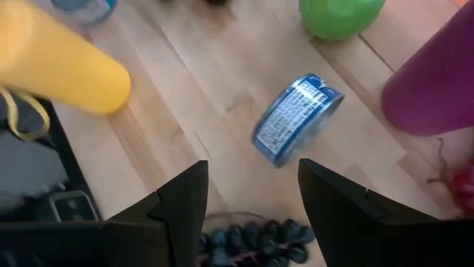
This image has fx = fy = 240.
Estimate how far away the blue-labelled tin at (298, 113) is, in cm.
19.1
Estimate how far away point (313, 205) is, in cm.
9.1
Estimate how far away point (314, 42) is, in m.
0.271
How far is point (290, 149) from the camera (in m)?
0.185
